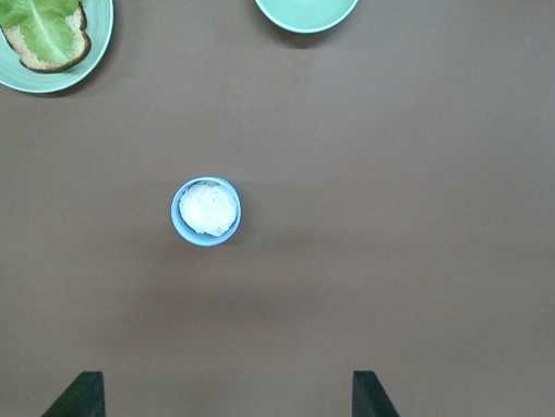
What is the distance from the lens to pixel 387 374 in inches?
24.91

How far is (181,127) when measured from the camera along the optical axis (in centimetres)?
55.6

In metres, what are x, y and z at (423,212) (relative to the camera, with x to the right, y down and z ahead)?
(0.201, 0.006, 0.594)

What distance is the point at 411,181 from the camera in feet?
1.92

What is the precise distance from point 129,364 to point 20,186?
0.973 feet

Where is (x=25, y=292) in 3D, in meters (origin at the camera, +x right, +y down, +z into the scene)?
(-0.361, 0.120, 0.582)

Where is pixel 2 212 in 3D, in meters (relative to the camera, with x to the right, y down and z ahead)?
(-0.380, 0.005, 0.561)

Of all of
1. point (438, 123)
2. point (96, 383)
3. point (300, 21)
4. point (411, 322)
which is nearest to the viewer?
point (96, 383)

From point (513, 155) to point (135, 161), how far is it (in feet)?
1.67

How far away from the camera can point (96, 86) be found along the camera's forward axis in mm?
541

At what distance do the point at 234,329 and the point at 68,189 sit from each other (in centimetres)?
30.4

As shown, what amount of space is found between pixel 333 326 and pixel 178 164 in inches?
12.58

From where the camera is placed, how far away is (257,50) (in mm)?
546

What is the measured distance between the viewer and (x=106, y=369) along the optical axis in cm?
60.8

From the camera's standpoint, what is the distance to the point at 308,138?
1.864 ft

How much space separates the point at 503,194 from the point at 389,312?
22.6cm

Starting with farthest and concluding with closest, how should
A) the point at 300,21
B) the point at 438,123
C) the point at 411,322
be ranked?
the point at 411,322 → the point at 438,123 → the point at 300,21

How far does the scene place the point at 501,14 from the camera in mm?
556

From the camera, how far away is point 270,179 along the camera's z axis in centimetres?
57.5

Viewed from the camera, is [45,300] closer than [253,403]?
Yes

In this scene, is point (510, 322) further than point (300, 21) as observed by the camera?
Yes

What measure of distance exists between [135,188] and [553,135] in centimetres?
56.8

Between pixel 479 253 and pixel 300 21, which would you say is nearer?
pixel 300 21
